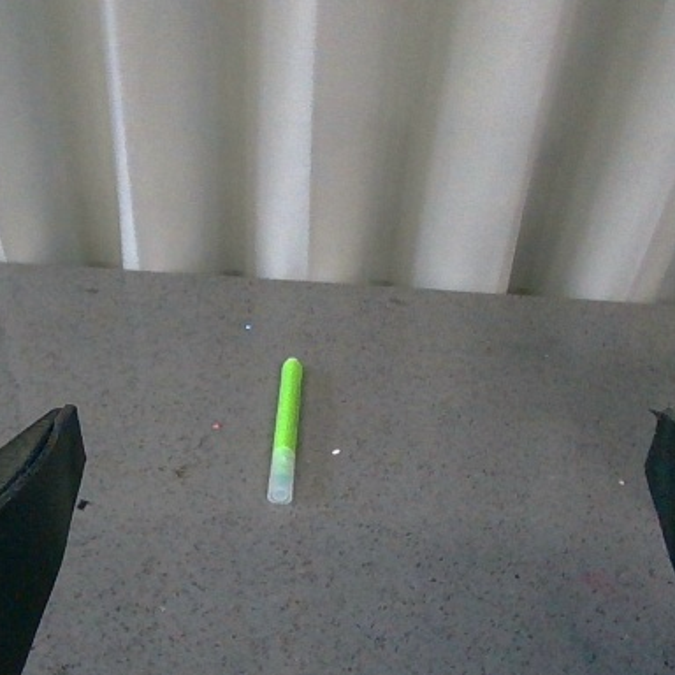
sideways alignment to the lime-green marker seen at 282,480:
1.7 centimeters to the left
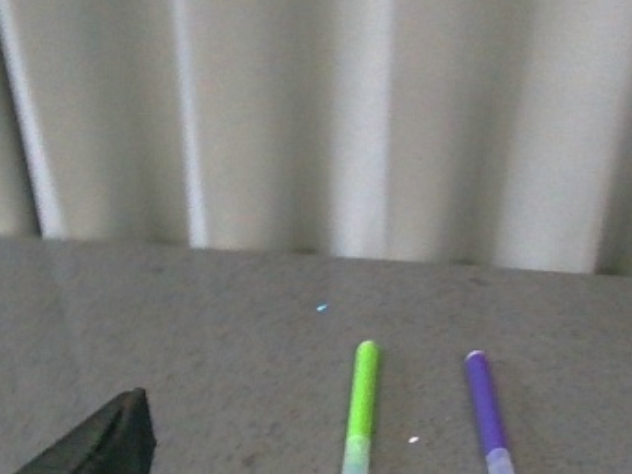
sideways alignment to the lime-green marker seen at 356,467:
1.9 centimeters to the left
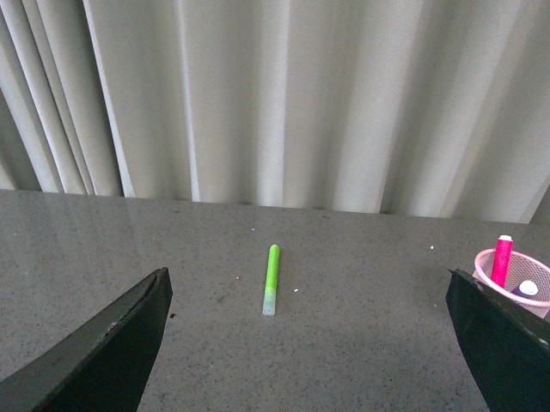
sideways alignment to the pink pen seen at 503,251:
25.9 centimeters to the right
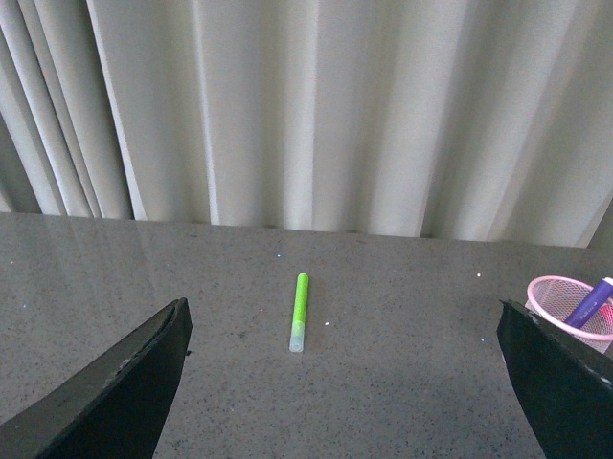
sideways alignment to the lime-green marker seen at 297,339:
1.9 centimeters to the left
